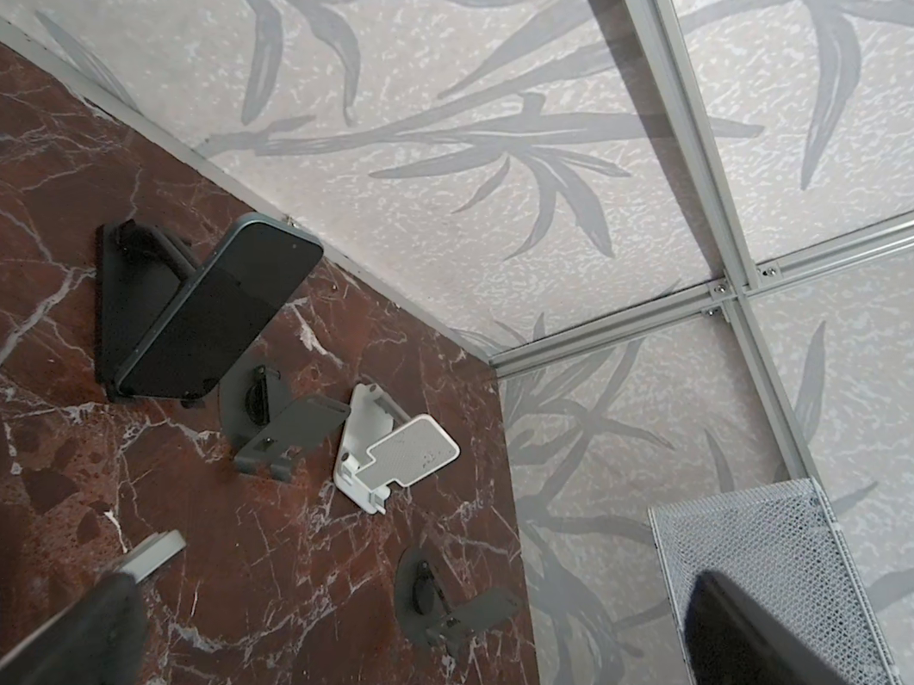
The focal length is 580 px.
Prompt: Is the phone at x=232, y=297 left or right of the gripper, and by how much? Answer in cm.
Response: To line the gripper up with the phone at x=232, y=297, it needs to move 11.2 cm left.

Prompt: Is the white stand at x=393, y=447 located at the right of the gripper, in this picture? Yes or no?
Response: no

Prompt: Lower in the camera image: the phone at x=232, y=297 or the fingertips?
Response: In the camera image, the fingertips appear lower than the phone at x=232, y=297.

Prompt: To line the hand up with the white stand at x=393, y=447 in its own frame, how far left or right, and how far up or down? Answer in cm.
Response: The sideways and vertical offset from the gripper's axis to the white stand at x=393, y=447 is 1.6 cm left and 28.3 cm down.

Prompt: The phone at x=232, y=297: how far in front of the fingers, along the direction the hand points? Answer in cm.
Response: In the pointing direction, the distance still to close between the jaws and the phone at x=232, y=297 is 26.1 cm.

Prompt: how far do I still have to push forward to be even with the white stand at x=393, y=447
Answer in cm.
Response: The along-axis distance from the fingertips to the white stand at x=393, y=447 works out to 34.9 cm.

